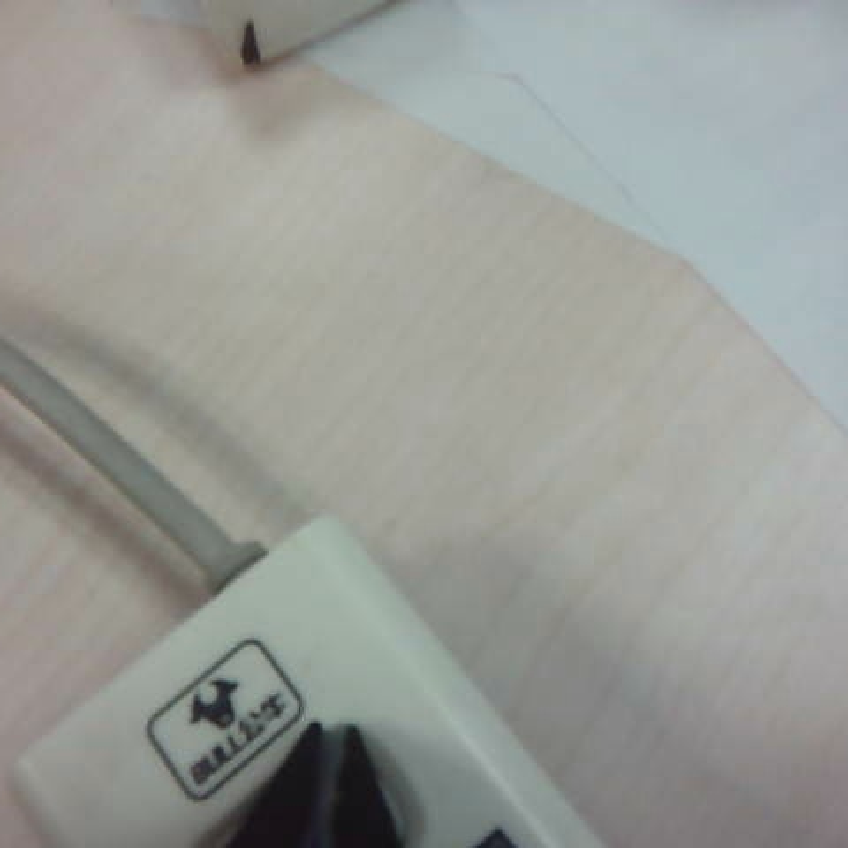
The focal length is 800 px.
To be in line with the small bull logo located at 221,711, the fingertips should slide 1.3 centimetres to the left.
